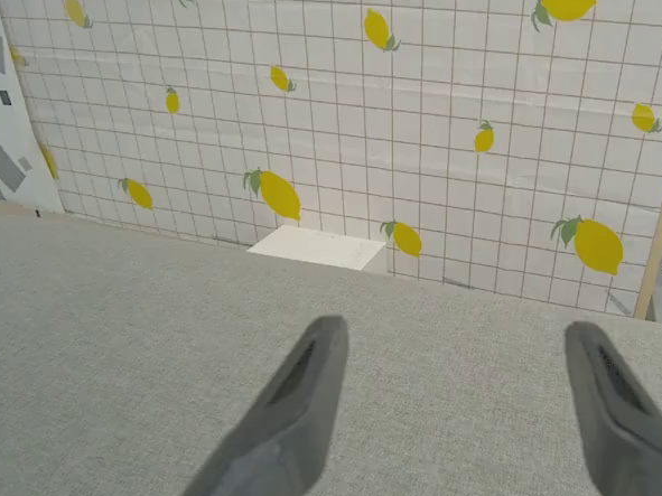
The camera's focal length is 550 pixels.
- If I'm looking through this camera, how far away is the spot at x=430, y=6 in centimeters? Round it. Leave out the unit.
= 81
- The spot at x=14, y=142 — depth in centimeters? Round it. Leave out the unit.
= 132
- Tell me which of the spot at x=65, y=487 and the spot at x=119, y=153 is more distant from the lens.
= spot at x=119, y=153
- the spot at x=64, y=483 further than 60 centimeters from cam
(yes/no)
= no
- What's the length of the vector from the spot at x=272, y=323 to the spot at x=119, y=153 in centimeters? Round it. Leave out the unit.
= 92
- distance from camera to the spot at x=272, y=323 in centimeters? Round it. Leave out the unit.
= 40
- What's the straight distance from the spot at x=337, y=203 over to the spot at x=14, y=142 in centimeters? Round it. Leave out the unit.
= 76
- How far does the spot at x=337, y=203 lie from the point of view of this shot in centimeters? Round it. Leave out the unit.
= 102
